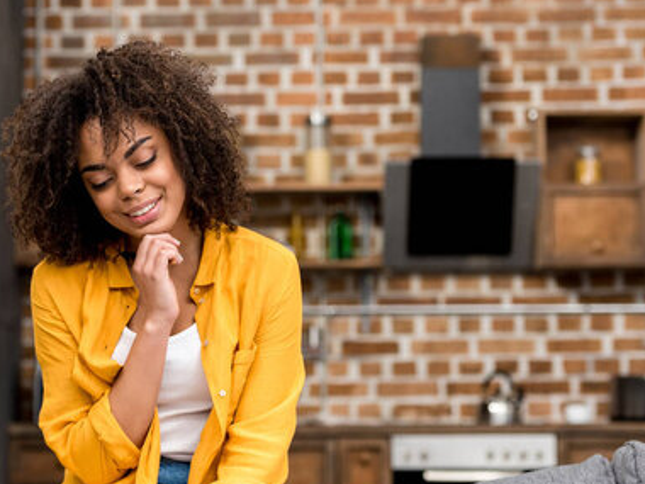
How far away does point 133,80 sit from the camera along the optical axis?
1.95 metres

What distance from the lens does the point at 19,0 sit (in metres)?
5.23

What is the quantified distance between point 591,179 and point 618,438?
1.11m

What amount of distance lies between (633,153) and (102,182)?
12.6 ft

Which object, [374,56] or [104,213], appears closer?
[104,213]

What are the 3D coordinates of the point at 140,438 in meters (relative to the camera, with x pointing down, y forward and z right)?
(0.30, 1.88, -0.28)

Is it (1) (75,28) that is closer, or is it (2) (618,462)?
(2) (618,462)

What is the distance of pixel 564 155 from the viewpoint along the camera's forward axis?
534 centimetres

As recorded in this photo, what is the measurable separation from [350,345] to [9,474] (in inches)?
60.2

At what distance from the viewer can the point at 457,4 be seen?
544cm

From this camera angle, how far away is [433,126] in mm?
5194

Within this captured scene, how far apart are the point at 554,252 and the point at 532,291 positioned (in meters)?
0.27

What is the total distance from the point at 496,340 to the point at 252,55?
1633mm

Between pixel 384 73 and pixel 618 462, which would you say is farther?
pixel 384 73

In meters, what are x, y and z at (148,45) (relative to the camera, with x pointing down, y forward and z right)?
(-0.33, 2.03, -0.29)

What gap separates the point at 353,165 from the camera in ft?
17.6

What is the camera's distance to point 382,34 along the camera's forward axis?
17.7 feet

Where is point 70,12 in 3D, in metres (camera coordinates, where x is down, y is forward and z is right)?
(-1.01, 5.38, -1.11)

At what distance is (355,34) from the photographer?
17.8 feet

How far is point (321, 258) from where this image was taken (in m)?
5.23

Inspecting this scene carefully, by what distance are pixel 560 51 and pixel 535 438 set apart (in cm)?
175
